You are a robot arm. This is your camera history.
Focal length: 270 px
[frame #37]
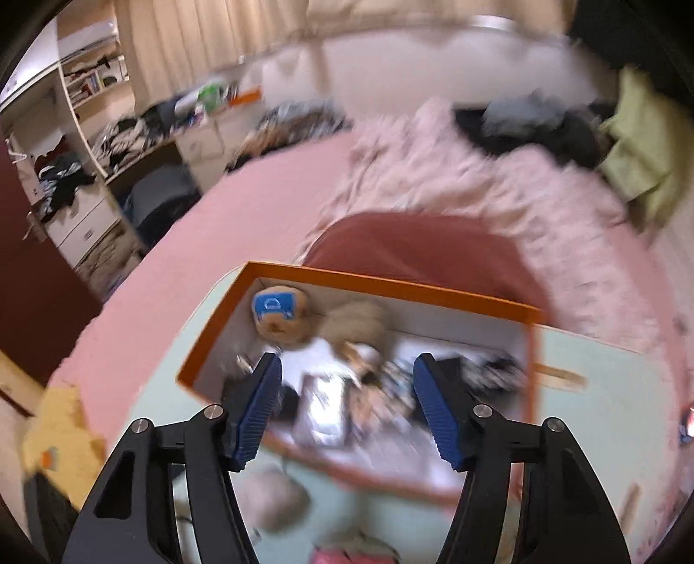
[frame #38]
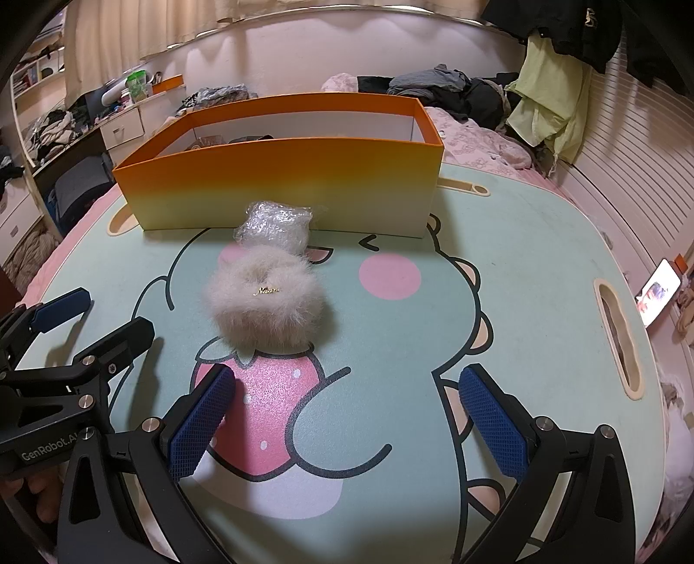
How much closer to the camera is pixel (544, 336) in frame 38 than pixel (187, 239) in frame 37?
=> 26.9 in
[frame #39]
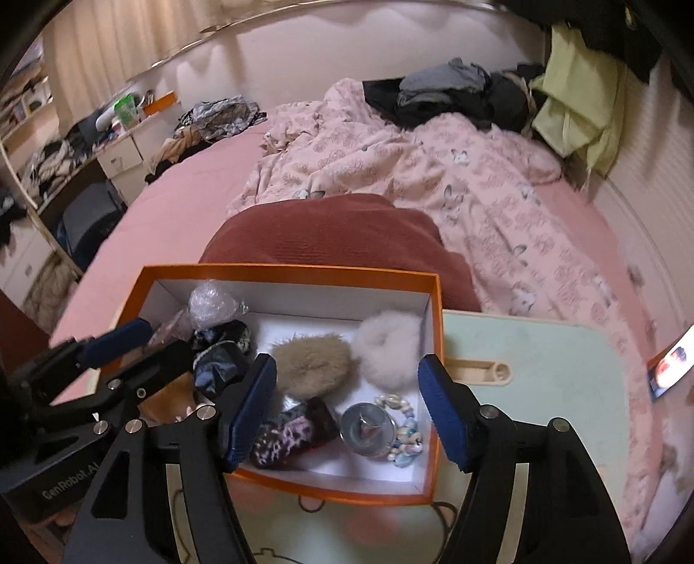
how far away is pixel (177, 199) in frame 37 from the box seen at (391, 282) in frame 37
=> 66.5 in
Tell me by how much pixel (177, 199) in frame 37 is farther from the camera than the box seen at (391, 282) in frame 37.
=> 45.8 in
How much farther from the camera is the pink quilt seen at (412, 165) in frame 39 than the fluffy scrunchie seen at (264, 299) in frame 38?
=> 13.6 in
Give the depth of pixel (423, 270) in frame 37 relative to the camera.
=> 10.5 in
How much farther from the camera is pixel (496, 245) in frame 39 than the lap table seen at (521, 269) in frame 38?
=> 8.8 in
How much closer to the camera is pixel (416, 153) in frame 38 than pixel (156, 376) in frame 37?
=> 4.9 in
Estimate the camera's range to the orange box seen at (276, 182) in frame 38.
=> 5.5 in
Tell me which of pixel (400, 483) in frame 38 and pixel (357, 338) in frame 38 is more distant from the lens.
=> pixel (357, 338) in frame 38
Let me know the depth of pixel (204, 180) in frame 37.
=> 51.4 in
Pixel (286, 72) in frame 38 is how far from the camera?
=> 39.2 in
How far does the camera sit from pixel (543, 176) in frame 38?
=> 29.0 in
